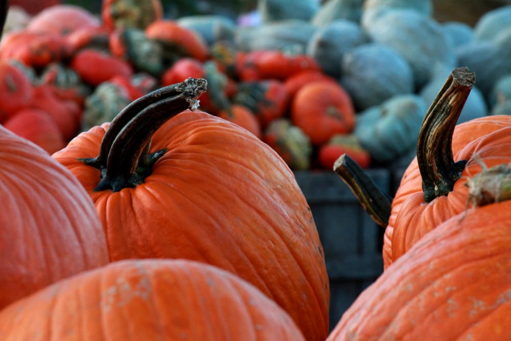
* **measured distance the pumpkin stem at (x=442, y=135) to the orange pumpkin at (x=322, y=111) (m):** 1.22
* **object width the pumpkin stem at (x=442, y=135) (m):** 0.04
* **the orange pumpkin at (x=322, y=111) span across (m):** 0.17
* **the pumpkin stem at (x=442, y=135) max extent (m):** 0.17
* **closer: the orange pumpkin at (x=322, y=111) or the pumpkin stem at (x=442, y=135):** pumpkin stem
